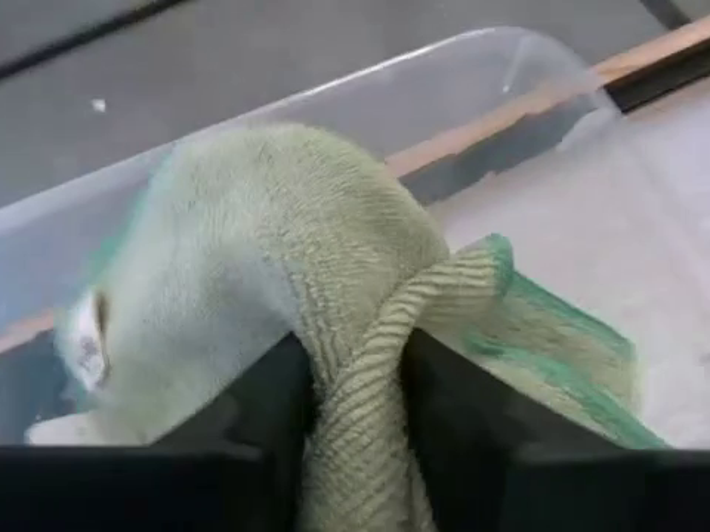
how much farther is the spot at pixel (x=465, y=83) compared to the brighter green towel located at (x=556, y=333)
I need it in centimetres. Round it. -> About 7 centimetres.
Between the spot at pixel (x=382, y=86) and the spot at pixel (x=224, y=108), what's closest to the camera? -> Closer: the spot at pixel (x=382, y=86)
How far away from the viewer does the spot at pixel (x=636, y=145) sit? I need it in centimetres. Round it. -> Roughly 34 centimetres from the viewpoint.
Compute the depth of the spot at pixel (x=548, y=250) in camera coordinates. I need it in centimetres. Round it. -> 32 centimetres.
